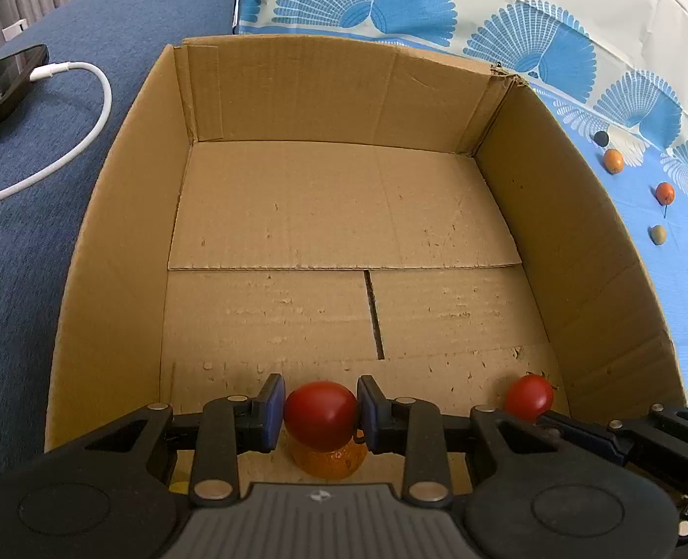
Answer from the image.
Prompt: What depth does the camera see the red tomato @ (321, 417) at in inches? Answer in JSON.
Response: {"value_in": 4.9}

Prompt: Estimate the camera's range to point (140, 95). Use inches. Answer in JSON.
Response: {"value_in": 6.3}

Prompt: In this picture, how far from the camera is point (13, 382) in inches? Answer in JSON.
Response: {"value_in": 4.0}

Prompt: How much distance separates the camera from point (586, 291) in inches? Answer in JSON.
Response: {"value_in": 8.1}

